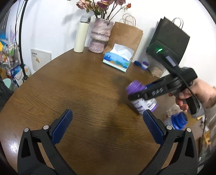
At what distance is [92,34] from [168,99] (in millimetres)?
594

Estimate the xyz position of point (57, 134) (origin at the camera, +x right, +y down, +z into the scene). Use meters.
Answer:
(-0.051, 0.050, 0.061)

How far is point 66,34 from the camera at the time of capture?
0.549 metres

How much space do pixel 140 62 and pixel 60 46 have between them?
2.396 ft

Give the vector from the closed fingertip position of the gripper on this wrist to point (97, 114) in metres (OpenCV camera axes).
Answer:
(-0.025, 0.037, 0.068)

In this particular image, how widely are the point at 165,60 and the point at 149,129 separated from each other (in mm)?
131

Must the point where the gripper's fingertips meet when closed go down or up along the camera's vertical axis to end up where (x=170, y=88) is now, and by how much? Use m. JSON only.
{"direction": "up", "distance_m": 0.030}

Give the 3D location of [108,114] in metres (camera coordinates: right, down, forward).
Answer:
(0.003, 0.075, 0.209)

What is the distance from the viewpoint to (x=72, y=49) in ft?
1.528

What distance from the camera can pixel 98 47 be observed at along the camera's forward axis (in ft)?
1.654

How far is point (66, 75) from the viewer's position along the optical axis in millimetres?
268

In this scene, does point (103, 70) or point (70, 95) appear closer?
point (70, 95)

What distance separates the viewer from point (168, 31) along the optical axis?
334 millimetres

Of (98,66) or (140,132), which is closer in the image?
(140,132)

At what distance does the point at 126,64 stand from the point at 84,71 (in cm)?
20.4

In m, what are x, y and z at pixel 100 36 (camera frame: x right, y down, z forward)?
(-0.040, -0.302, 0.439)

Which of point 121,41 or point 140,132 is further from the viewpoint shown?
point 121,41

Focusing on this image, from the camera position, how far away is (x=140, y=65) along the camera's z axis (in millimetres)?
600

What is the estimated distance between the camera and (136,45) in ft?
1.536

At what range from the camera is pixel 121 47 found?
1.368ft

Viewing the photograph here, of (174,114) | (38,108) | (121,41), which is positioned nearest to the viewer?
(38,108)

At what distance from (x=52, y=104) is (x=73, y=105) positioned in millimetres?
57

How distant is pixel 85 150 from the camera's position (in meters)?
0.122

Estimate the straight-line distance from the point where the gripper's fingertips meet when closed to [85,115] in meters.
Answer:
0.084

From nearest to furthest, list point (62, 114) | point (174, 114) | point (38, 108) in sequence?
1. point (62, 114)
2. point (38, 108)
3. point (174, 114)

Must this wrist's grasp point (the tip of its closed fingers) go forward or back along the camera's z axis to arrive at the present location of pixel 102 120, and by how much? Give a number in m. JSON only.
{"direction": "forward", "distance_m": 0.059}
